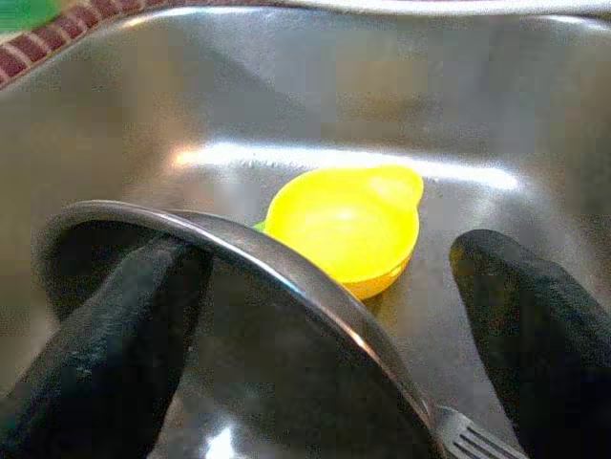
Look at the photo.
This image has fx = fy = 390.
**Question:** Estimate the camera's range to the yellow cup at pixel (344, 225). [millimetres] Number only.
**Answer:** 278

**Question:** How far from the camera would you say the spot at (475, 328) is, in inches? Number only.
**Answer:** 3.6

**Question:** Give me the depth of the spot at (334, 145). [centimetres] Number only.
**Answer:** 34.8

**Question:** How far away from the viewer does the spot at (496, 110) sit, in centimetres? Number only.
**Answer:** 29.1

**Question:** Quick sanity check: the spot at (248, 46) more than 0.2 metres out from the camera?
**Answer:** Yes.

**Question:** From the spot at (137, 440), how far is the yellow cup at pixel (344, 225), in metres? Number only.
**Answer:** 0.224

